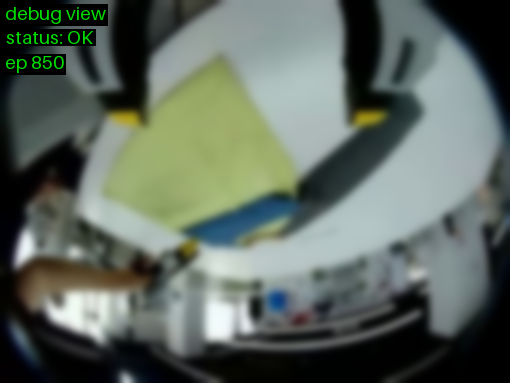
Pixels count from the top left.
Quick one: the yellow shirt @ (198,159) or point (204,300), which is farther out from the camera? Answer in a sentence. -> Comparing point (204,300) with the yellow shirt @ (198,159), the object at greater depth is point (204,300).
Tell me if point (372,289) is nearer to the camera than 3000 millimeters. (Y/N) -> N
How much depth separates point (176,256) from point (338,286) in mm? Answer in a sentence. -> How much farther point (338,286) is than point (176,256) from the camera: 1424 millimeters.
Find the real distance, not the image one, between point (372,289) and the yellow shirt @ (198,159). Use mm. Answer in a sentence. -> Point (372,289) and the yellow shirt @ (198,159) are 6959 millimeters apart.
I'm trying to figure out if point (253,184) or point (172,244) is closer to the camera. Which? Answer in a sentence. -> Of point (253,184) and point (172,244), the shallower in depth is point (253,184).
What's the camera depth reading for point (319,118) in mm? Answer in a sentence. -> Relative to the camera, point (319,118) sits at a depth of 185 millimeters.
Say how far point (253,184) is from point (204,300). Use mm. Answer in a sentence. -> The distance separating point (253,184) and point (204,300) is roughly 4899 millimeters.
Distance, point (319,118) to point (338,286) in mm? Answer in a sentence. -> Going straight from point (319,118) to point (338,286) covers 2308 millimeters.
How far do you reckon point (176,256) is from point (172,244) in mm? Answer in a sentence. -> The real-world distance between point (176,256) and point (172,244) is approximately 239 millimeters.
